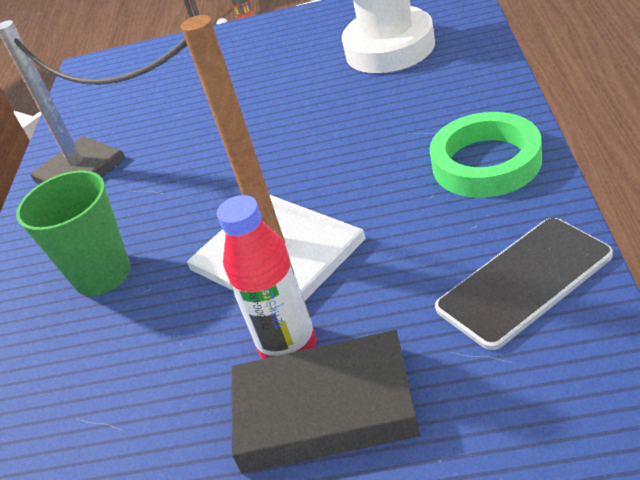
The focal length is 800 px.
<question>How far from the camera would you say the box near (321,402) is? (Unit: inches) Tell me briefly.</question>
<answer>The camera sees the box near (321,402) at a depth of 23.2in.</answer>
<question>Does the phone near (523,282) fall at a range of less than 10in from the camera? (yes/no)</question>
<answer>No</answer>
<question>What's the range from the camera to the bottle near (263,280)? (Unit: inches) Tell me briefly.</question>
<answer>Measured from the camera, the bottle near (263,280) is 23.3in away.</answer>
